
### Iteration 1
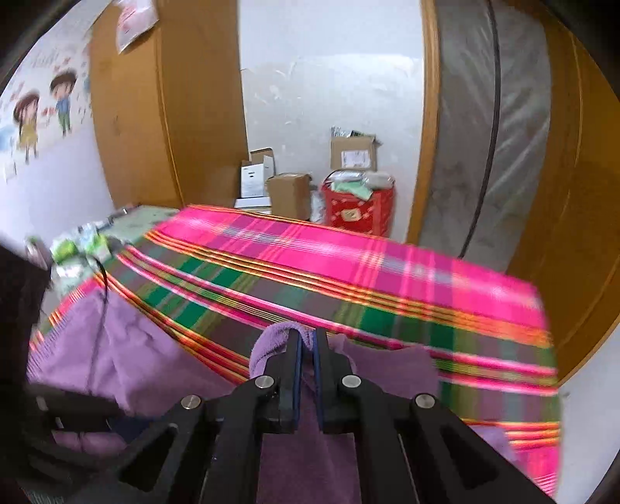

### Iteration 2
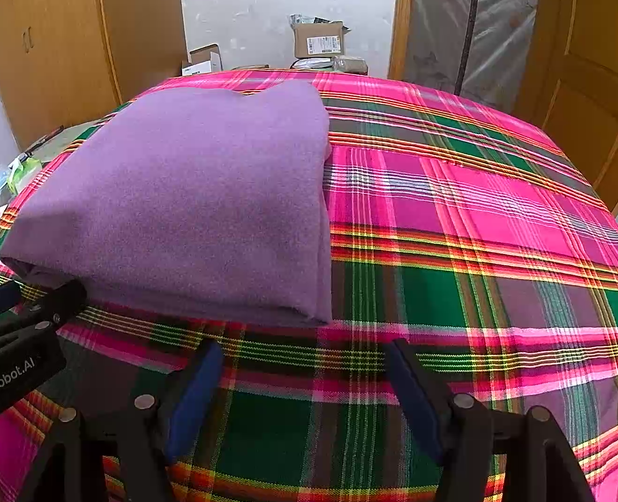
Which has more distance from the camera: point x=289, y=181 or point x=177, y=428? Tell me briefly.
Seen from the camera, of point x=177, y=428 and point x=289, y=181 the further one is point x=289, y=181.
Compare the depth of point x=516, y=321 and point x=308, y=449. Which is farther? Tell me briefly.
Between point x=516, y=321 and point x=308, y=449, the greater distance from the camera belongs to point x=516, y=321.
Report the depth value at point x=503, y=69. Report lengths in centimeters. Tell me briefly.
In this image, the depth of point x=503, y=69 is roughly 112.3 cm.
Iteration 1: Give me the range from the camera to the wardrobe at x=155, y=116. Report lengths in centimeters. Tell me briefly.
Measured from the camera, the wardrobe at x=155, y=116 is 66.2 cm away.
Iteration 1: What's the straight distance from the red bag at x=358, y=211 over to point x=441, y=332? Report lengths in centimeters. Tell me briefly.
A straight line from the red bag at x=358, y=211 to point x=441, y=332 would be 79.3 cm long.
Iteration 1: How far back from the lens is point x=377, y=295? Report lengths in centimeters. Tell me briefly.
The depth of point x=377, y=295 is 28.5 cm.
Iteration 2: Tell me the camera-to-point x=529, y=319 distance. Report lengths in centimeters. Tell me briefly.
Point x=529, y=319 has a depth from the camera of 13.1 cm.
